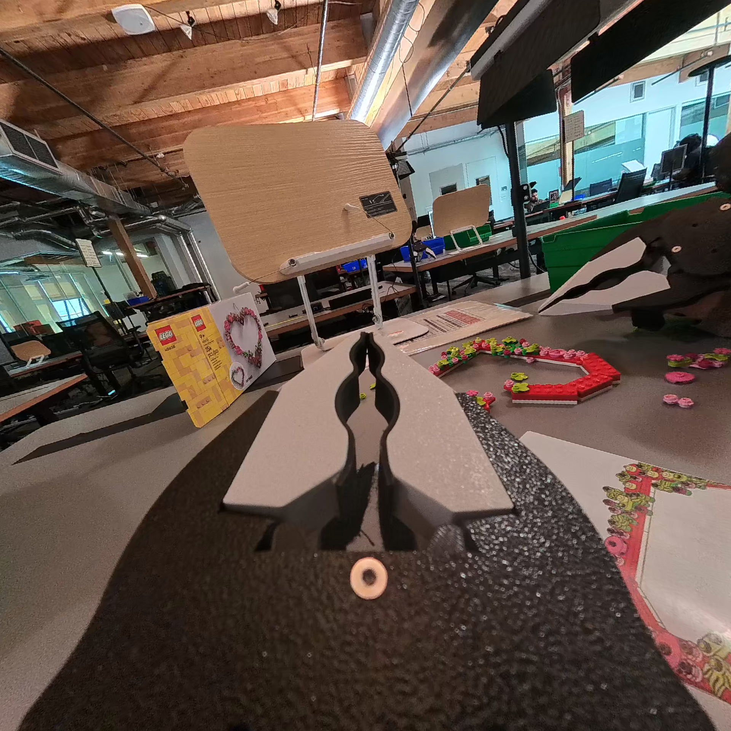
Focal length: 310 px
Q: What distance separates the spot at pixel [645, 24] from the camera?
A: 0.470 metres
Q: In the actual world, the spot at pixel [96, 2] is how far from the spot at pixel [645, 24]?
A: 3.770 metres
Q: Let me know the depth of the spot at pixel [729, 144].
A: 0.196 metres
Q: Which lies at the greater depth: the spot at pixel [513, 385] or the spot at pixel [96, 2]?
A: the spot at pixel [96, 2]
